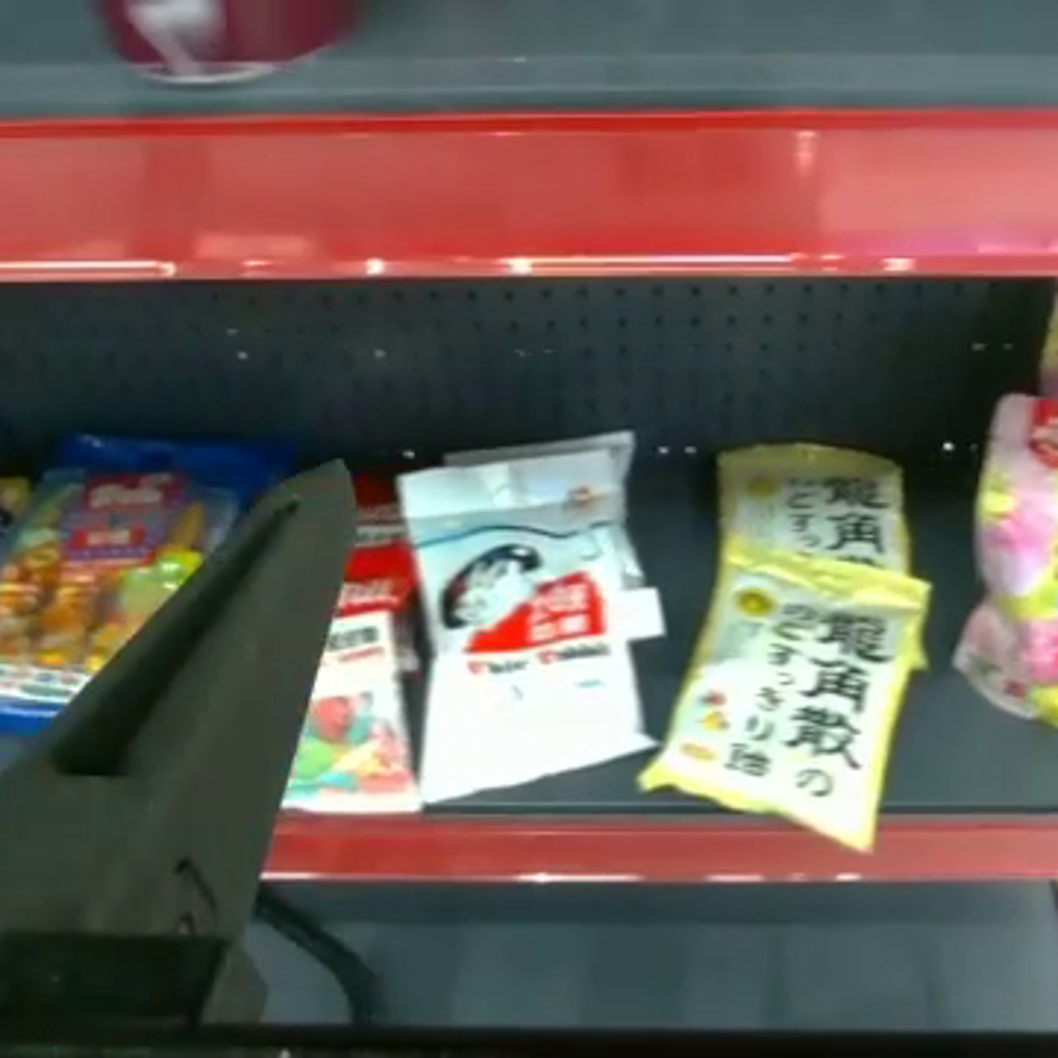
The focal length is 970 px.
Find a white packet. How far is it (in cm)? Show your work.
Position in the image: (518, 601)
Edge pixels: (503, 466), (536, 775)
Size in the image = sqrt((536 - 503)**2 + (775 - 466)**2) = 311 px
Real size ~ 20.8 cm
Distance = focal length * real size / size in the image = 970 * 20.8 / 311 = 64.9 cm
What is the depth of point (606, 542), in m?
0.637
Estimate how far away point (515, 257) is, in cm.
25.8
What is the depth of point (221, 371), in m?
0.698
